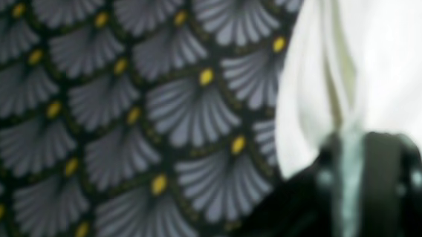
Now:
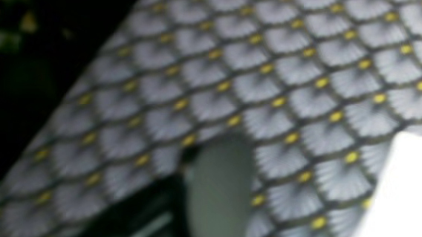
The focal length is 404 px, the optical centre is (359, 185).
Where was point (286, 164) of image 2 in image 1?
[153, 14]
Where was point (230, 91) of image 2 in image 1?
out of view
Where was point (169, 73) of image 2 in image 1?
out of view
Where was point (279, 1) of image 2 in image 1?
out of view
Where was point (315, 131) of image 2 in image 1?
out of view
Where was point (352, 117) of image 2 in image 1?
out of view
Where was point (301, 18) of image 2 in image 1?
out of view
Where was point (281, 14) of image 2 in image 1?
out of view
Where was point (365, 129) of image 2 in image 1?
out of view
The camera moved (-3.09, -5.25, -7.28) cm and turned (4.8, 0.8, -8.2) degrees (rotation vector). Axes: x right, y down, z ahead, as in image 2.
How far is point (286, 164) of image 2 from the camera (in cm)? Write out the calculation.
In image 1: (153, 14)
Lens distortion: small
With the camera's turn undone = (153, 14) rotated by (-4.8, -0.8, 8.2) degrees = (176, 25)
Parallax in y = 25 - 164 = -139 px
Pixels from centre = 25 - 185 = -160 px
Depth = (focal length * move down - pixels from centre * move ahead) / parallax = (404 * (-5.25) - (-160) * (-7.28)) / (-139) = (-2121 - 1164.8) / (-139) = -3285.8 / (-139) = 23.6 cm
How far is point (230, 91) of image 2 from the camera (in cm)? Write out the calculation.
In image 1: out of view, so can't triangulate
Depth by eye ~ 25.9 cm
